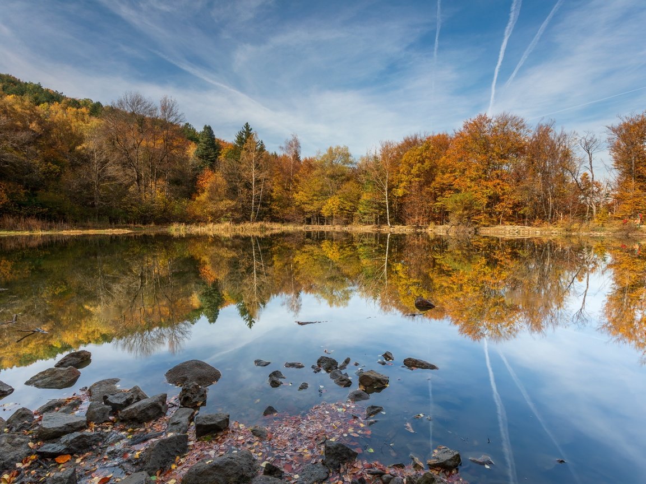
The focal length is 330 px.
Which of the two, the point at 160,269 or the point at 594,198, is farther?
the point at 594,198

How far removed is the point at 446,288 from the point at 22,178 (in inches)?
1502

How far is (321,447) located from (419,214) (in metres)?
41.4

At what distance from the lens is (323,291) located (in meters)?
10.4

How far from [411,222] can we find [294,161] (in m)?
23.0

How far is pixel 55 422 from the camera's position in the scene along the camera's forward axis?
3549 millimetres

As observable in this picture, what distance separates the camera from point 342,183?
4759 cm

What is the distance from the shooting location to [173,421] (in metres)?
3.69

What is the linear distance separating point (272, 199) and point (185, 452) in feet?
151

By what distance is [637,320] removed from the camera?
7207 mm

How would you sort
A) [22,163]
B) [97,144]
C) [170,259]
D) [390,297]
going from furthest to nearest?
[97,144] → [22,163] → [170,259] → [390,297]

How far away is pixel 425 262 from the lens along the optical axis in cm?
1534

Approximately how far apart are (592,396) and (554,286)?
722cm

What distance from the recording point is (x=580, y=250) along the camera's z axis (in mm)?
19875

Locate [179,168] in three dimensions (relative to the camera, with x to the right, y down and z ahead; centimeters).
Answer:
(-2086, -1062, 4762)

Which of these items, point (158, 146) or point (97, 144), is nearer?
point (97, 144)

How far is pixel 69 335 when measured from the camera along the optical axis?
6547 millimetres

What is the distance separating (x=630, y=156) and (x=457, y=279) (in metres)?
34.8

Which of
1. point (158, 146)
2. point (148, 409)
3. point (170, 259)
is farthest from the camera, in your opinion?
point (158, 146)

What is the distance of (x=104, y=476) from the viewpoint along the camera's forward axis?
9.53 feet

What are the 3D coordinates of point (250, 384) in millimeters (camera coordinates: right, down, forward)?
(-1026, 2032, 4676)

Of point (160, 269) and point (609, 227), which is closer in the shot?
point (160, 269)

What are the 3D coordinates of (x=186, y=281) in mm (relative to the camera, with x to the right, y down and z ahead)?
(-4760, 1378, 11445)
